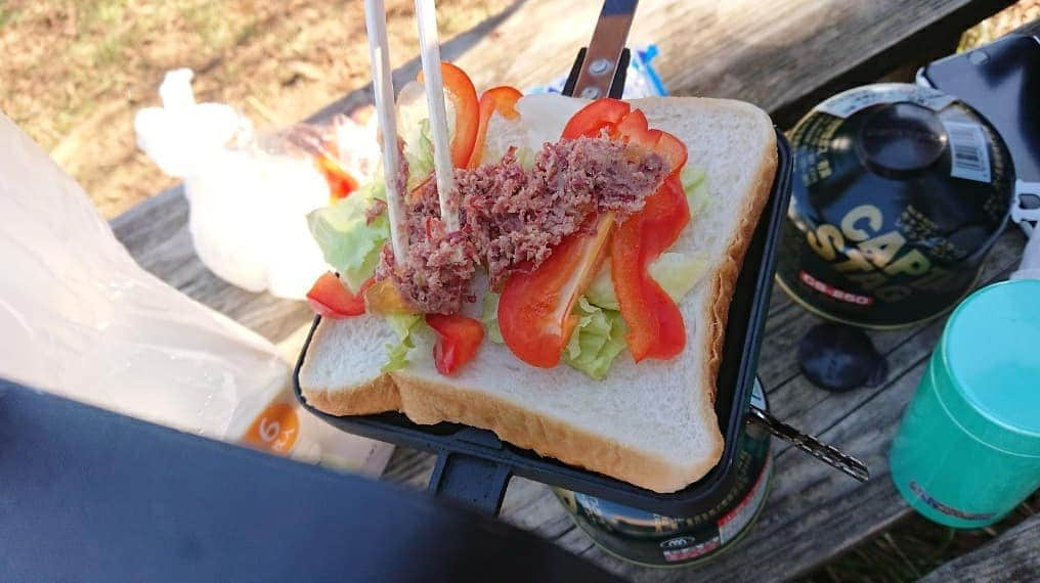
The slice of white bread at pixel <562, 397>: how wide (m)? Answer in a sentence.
The slice of white bread at pixel <562, 397> is roughly 0.110 metres across.
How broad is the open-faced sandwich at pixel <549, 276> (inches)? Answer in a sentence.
The open-faced sandwich at pixel <549, 276> has a width of 4.4 inches.
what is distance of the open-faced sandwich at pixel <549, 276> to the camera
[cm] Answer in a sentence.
From where the picture was taken, the open-faced sandwich at pixel <549, 276> is about 31.1 centimetres away.
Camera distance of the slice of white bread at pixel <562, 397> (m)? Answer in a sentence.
In this image, the depth of the slice of white bread at pixel <562, 397> is roughly 0.321 metres.
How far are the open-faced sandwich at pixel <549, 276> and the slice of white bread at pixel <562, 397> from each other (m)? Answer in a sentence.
The direct distance between the open-faced sandwich at pixel <549, 276> and the slice of white bread at pixel <562, 397> works out to 0.035 metres.
